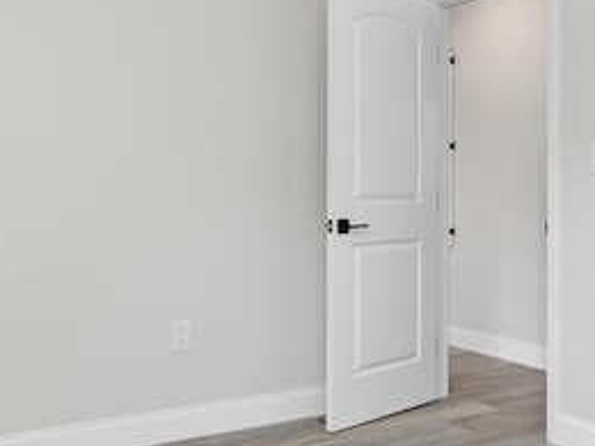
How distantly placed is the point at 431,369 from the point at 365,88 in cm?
147

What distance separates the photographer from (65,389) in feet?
10.6

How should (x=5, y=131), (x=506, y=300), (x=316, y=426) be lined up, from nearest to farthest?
(x=5, y=131) < (x=316, y=426) < (x=506, y=300)

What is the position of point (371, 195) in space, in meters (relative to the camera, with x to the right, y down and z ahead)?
(0.35, -0.13, 3.68)

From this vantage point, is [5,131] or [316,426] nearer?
[5,131]

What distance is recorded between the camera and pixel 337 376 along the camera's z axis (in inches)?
141

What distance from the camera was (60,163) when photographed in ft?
10.5

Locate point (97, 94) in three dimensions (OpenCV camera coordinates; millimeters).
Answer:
(-828, -534, 3260)

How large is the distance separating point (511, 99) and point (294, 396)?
2.47 m

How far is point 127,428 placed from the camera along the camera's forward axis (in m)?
3.35

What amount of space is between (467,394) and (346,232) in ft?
4.15

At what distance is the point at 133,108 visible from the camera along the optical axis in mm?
3346

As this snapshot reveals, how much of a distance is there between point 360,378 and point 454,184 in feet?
7.28

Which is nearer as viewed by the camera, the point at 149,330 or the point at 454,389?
the point at 149,330

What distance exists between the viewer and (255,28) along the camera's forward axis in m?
3.64

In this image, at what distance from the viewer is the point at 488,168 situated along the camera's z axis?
17.0 ft

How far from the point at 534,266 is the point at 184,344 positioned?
2361 millimetres

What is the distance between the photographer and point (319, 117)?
12.6ft

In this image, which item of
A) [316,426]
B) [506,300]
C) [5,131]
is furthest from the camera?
[506,300]

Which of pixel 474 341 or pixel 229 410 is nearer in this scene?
pixel 229 410

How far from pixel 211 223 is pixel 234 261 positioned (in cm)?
22

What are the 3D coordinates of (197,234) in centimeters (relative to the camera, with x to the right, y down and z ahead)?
(-44, 5, 352)

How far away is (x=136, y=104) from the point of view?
11.0 ft
